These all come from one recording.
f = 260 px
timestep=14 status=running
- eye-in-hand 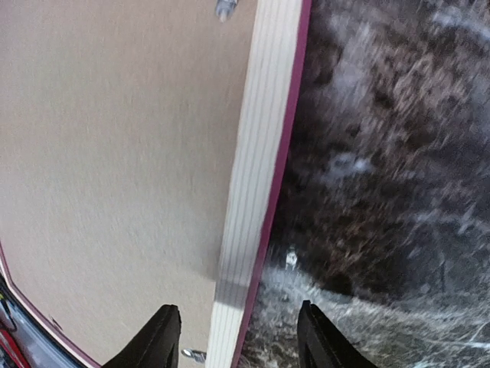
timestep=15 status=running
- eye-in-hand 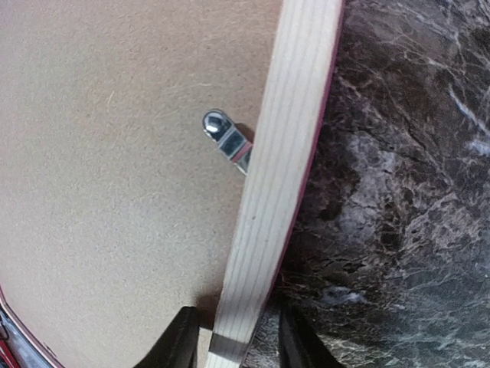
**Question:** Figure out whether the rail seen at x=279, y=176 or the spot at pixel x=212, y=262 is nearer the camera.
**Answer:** rail seen at x=279, y=176

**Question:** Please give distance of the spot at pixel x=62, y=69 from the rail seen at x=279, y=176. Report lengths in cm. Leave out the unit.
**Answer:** 10.9

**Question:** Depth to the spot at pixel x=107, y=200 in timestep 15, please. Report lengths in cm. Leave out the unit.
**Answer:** 10.2

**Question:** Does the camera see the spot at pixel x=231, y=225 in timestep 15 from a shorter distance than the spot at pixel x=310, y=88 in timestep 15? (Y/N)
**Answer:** N

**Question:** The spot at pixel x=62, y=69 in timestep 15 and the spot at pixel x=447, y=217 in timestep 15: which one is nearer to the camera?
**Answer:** spot at pixel x=447, y=217 in timestep 15

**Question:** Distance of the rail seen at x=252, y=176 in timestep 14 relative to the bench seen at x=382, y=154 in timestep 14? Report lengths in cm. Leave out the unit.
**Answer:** 4.9

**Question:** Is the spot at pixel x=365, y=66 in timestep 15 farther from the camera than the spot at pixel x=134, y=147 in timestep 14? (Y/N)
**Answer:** N

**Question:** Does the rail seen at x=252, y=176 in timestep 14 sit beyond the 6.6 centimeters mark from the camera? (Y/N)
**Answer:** Y

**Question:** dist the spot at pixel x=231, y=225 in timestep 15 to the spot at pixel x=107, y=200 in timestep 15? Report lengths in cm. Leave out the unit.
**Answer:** 5.6

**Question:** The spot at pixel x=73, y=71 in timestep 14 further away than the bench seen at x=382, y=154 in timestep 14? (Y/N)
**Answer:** Y

